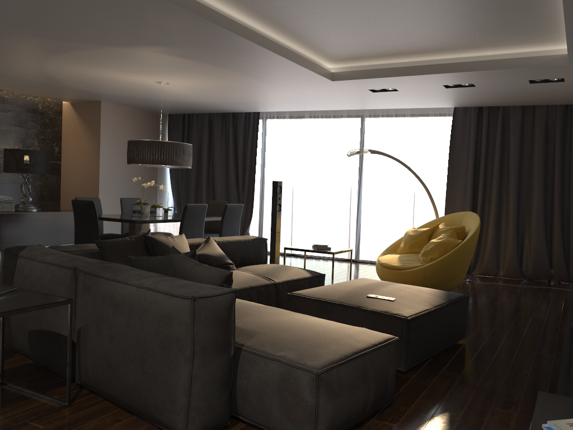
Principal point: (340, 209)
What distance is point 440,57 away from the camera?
17.6 ft

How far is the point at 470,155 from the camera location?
23.9 feet

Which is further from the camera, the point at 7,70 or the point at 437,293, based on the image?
the point at 7,70

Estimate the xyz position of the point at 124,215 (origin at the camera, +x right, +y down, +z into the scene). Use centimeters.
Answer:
(-274, 7, 624)

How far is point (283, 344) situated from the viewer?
243cm

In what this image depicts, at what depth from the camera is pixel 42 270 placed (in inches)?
119

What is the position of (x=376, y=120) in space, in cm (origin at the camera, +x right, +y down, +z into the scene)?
(60, -149, 817)

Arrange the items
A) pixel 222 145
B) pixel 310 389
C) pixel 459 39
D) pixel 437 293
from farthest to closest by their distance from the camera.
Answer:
pixel 222 145, pixel 459 39, pixel 437 293, pixel 310 389

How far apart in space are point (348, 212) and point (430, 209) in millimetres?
1408

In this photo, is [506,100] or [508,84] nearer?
[508,84]

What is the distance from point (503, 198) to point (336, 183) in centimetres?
279

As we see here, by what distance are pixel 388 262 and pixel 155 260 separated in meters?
3.27

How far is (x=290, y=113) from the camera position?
877 centimetres

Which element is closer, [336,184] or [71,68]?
[71,68]

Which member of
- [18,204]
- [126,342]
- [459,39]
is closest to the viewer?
[126,342]

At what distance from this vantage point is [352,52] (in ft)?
17.5

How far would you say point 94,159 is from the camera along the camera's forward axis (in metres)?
8.10

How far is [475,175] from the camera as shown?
7394mm

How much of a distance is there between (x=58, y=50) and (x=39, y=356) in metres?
3.41

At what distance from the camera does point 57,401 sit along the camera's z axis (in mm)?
2578

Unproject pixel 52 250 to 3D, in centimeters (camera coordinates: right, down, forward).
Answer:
(-194, 27, 331)

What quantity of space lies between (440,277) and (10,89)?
6.87 m

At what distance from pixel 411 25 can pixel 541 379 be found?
308 centimetres
